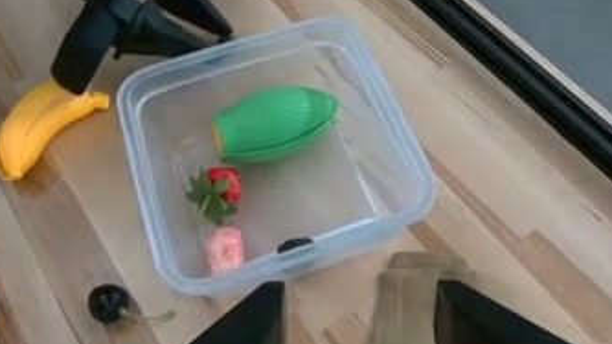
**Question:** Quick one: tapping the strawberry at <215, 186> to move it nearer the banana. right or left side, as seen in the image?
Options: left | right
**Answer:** right

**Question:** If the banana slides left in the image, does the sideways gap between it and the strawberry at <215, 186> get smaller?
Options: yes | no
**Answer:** no

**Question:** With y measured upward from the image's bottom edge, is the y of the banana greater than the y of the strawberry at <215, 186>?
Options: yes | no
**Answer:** yes

